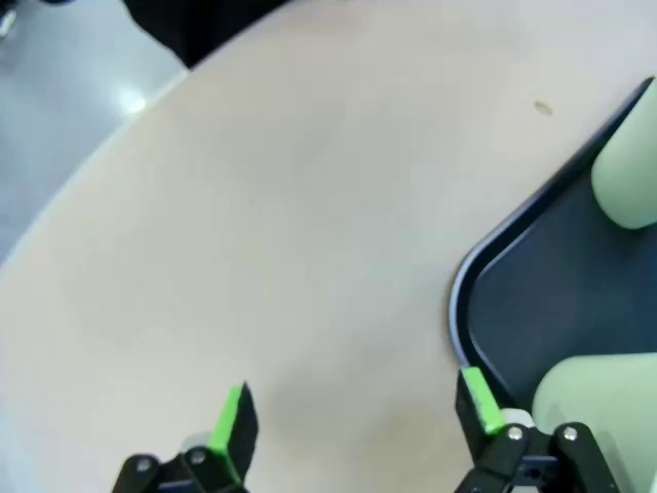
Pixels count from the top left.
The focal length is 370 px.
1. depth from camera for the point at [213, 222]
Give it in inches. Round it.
11
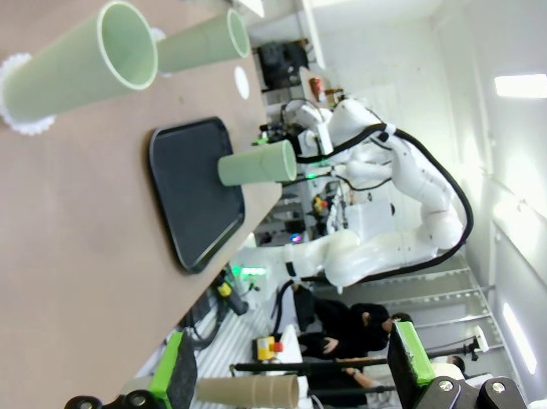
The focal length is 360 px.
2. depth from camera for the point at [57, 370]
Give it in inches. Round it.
13
